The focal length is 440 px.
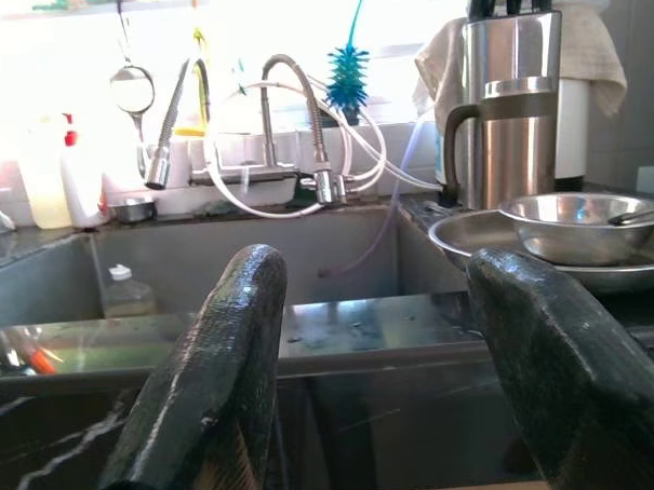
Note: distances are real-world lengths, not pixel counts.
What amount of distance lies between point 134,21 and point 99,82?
123 mm

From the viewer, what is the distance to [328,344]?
26.8 centimetres

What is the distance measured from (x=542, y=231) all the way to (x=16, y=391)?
37.9cm

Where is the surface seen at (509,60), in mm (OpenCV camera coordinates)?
(215, -218, 498)

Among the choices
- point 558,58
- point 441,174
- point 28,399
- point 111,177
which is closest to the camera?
point 28,399

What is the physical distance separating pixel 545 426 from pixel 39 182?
85.4cm

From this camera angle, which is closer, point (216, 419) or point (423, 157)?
point (216, 419)

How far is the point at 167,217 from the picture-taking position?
76.1 centimetres

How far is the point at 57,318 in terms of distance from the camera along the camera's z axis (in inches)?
24.71

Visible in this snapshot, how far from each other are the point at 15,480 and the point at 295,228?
50.5cm

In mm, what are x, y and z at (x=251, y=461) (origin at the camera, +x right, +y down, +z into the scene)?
(-12, 33, 66)

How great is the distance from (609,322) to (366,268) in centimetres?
67.9

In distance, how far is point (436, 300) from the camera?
12.29 inches

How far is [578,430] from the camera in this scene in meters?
0.062

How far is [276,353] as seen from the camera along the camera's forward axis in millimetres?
85

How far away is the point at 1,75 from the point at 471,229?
83.5 centimetres

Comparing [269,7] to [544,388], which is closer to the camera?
[544,388]

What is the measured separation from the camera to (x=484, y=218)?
445 millimetres

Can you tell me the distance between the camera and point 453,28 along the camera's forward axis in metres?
0.598

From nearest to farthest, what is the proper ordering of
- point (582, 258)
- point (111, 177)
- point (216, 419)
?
1. point (216, 419)
2. point (582, 258)
3. point (111, 177)

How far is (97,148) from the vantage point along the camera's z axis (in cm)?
75.9

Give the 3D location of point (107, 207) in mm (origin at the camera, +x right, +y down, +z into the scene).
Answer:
(-386, -66, 753)

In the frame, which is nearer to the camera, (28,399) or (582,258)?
(28,399)
